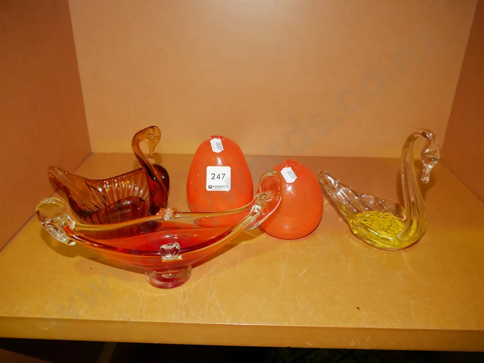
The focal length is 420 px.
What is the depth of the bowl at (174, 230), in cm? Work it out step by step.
Edge pixels: (38, 221), (283, 191)
Real span ≈ 30.7 cm
Span in pixels = √((283 − 38)² + (221 − 191)²) = 247 px
Depth = focal length × real span ÷ span in pixels = 420 × 30.7 ÷ 247 = 52.2 cm
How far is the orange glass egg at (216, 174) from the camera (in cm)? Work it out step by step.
Edge pixels: (220, 135), (220, 211)
Real span ≈ 11.9 cm
Span in pixels = 211 − 135 = 76 px
Depth = focal length × real span ÷ span in pixels = 420 × 11.9 ÷ 76 = 65.8 cm
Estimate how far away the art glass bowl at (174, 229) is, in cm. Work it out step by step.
Edge pixels: (39, 222), (282, 194)
Real span ≈ 30.5 cm
Span in pixels = √((282 − 39)² + (222 − 194)²) = 245 px
Depth = focal length × real span ÷ span in pixels = 420 × 30.5 ÷ 245 = 52.3 cm
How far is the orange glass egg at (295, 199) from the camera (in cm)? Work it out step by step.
Edge pixels: (290, 158), (290, 239)
Real span ≈ 12.0 cm
Span in pixels = 239 − 158 = 81 px
Depth = focal length × real span ÷ span in pixels = 420 × 12.0 ÷ 81 = 62.2 cm
